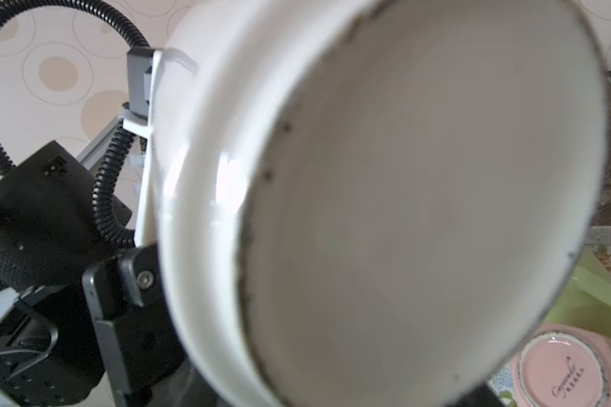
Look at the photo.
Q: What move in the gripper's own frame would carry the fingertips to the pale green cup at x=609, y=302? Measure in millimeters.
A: Right by 194mm, down by 104mm, forward by 120mm.
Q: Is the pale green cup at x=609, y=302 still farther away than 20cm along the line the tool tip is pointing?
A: Nope.
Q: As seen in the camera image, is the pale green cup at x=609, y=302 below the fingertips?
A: Nope.
